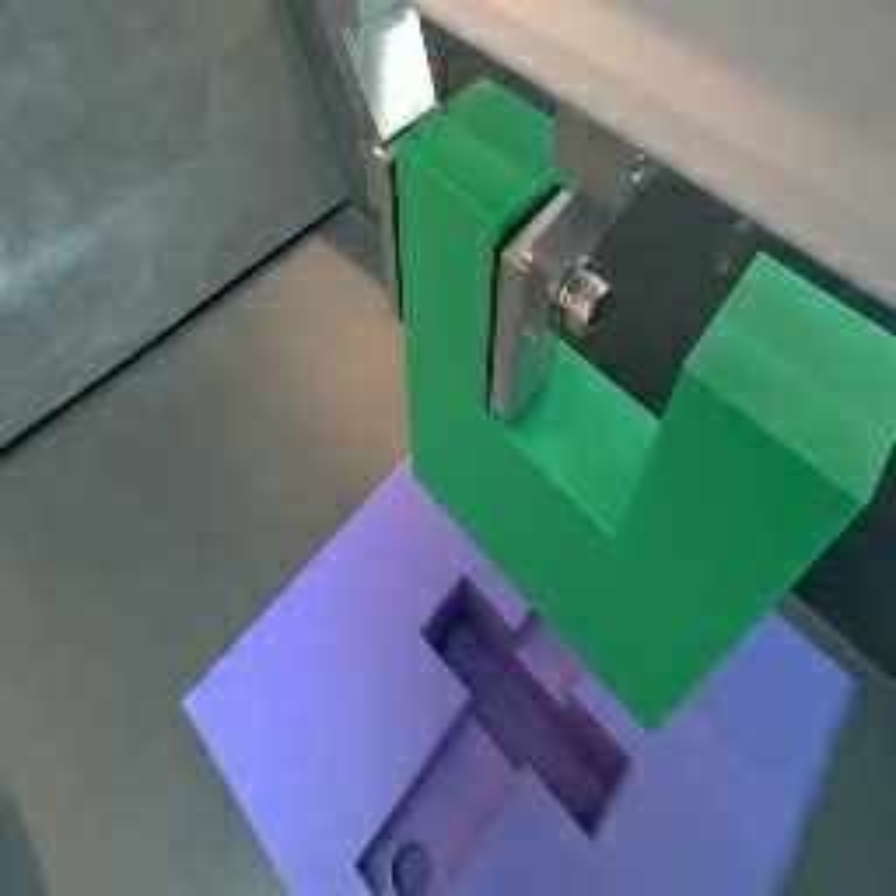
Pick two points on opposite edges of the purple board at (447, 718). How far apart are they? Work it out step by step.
Physical size ≈ 25.4 cm
Edge pixels: (247, 637), (788, 858)
Apparent size = √((788 − 247)² + (858 − 637)²) = 584 px
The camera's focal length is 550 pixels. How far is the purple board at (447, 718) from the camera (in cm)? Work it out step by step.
Distance = focal length × physical size ÷ apparent size = 550 × 25.4 ÷ 584 = 23.9 cm
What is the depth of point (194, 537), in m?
0.360
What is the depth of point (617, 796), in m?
0.241
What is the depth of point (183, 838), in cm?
28.0
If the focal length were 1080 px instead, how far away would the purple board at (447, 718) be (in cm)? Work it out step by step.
Distance = focal length × physical size ÷ apparent size = 1080 × 25.4 ÷ 584 = 47.0 cm
